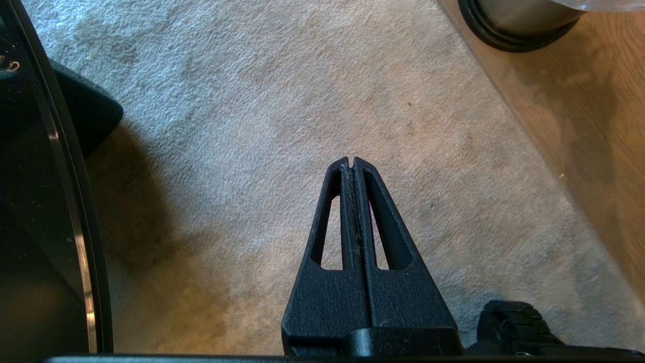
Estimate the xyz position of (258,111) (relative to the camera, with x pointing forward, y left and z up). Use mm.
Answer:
(596, 116, 138)

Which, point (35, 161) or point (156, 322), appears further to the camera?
point (156, 322)

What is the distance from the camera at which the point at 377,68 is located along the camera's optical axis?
592 millimetres

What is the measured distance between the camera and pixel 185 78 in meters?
0.591

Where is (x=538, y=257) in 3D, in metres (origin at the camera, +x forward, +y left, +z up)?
(0.618, -0.412, -0.134)

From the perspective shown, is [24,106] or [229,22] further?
[229,22]

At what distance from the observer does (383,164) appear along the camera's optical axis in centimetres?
60.6

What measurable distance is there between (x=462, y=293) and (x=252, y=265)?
403 mm

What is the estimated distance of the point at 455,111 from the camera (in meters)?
0.597

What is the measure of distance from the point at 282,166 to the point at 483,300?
0.458 m

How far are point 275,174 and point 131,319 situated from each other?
0.394 m

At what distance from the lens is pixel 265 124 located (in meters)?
0.598

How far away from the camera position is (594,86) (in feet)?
1.958

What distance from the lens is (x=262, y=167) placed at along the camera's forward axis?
23.76 inches

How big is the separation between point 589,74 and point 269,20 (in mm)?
594

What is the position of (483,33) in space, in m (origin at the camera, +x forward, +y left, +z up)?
(0.579, -0.288, 0.275)

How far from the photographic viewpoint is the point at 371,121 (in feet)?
1.963

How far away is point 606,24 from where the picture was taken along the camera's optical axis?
589 mm

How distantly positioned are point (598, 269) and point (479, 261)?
0.232 m

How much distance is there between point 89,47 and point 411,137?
607 millimetres
